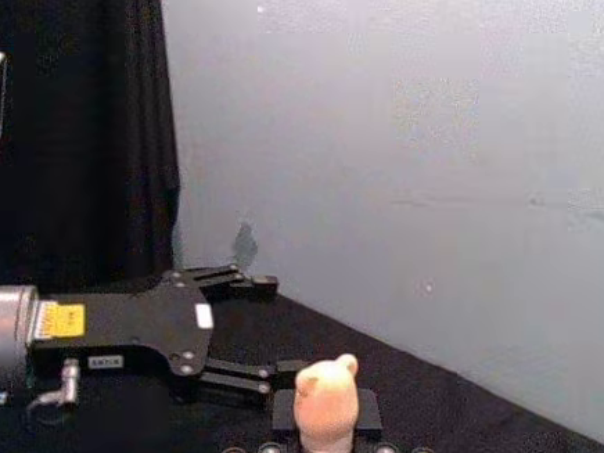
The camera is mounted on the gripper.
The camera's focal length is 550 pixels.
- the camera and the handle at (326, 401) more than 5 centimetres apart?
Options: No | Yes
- Yes
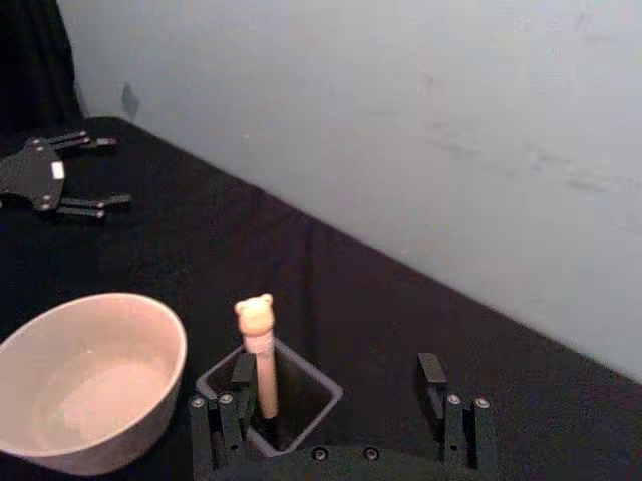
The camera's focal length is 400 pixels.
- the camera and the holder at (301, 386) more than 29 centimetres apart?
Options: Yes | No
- No
